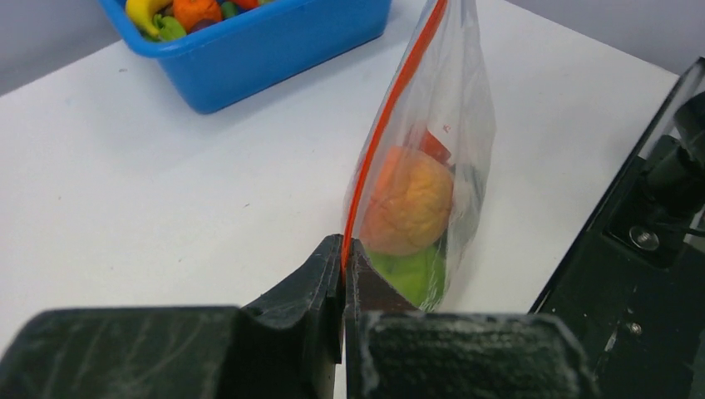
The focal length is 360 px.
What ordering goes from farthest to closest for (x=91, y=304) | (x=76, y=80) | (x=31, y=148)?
1. (x=76, y=80)
2. (x=31, y=148)
3. (x=91, y=304)

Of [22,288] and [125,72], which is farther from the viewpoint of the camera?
[125,72]

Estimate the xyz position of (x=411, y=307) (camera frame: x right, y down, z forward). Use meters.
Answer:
(0.012, 0.023, 0.080)

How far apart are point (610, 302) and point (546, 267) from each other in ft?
0.218

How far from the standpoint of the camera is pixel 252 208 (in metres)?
0.414

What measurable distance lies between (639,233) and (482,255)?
180mm

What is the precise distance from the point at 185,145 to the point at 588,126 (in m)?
0.536

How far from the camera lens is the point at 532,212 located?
415mm

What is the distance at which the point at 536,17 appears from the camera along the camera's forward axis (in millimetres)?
618

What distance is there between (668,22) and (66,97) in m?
0.899

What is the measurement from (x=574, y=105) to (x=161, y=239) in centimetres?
56.3

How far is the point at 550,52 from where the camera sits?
1.865 ft

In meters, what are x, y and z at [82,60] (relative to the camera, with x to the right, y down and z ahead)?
(-0.422, -0.220, 0.547)

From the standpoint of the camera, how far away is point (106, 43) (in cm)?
57.8

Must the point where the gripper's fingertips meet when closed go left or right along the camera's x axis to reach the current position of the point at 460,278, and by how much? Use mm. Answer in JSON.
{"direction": "right", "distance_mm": 112}

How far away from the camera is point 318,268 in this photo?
0.352 feet

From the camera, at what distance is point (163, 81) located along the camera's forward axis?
52.5 cm

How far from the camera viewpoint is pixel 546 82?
531mm

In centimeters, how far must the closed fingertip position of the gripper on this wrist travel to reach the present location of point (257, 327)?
10.9

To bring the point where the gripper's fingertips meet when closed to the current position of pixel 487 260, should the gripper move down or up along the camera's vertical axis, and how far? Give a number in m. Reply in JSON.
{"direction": "down", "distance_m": 0.044}

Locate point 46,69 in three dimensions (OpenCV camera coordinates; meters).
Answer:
(-0.473, -0.205, 0.544)

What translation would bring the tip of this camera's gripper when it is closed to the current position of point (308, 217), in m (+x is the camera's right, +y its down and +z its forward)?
(-0.050, -0.001, 0.259)

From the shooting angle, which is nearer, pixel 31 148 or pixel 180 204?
pixel 180 204

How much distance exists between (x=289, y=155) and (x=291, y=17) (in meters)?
0.170

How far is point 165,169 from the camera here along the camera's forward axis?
44.2 centimetres

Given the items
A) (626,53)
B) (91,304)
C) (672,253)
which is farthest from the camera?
(626,53)

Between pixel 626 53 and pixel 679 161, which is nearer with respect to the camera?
pixel 679 161
